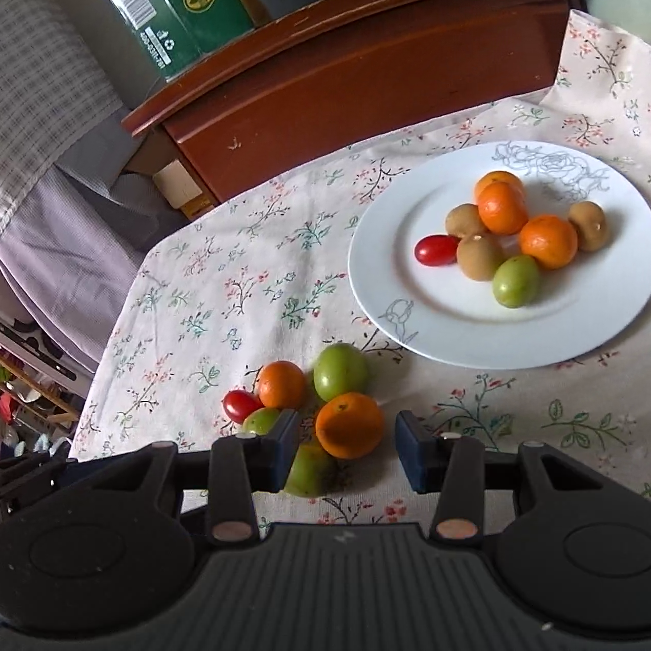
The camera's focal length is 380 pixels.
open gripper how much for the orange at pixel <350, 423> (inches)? The real-world width of the orange at pixel <350, 423> is close to 1.3 in.
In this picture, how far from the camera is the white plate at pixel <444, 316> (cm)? Measured from the camera, the white plate at pixel <444, 316> is 20.5 cm away.
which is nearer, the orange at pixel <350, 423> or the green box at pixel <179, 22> The nearer to the camera, of the orange at pixel <350, 423> and the green box at pixel <179, 22>, is the orange.
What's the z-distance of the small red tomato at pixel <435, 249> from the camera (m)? The estimated depth of the small red tomato at pixel <435, 249> from the camera is 0.223 m.
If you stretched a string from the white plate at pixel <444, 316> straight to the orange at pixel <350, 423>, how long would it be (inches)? Taking depth into account, the white plate at pixel <444, 316> and the orange at pixel <350, 423> are 3.2 in apart.
